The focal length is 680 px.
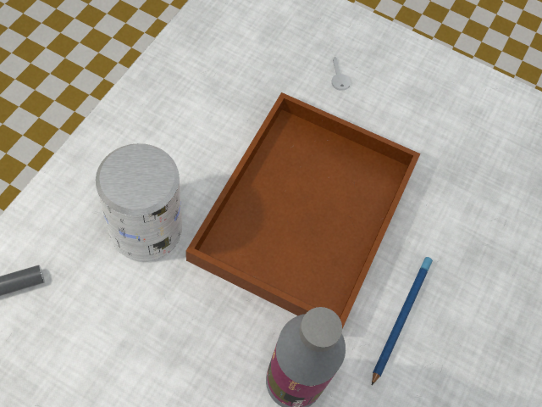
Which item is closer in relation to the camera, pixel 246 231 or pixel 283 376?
pixel 283 376

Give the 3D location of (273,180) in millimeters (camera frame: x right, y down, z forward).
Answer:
(2, -25, 734)

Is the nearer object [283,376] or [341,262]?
[283,376]

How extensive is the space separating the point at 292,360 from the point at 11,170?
117.9 centimetres

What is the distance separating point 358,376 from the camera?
25.40 inches

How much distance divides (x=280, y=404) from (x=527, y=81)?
1418 millimetres

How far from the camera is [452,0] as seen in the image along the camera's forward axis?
1885 millimetres

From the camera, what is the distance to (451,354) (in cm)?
66.3

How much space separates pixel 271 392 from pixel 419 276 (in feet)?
0.638

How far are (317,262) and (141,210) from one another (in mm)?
200

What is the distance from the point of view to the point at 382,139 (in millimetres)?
745

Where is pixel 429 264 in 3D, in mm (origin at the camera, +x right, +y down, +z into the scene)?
(164, 63, 699)

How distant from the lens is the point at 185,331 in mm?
650

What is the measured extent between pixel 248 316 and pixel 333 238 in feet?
0.403

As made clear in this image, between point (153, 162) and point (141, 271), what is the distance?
0.417ft

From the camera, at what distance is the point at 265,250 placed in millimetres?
694

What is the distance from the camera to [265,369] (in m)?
0.640

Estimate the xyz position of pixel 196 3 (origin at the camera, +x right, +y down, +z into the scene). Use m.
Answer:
(-0.094, -0.250, 0.847)

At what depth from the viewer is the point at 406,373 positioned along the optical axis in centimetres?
65.1

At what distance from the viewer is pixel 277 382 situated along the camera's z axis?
577mm
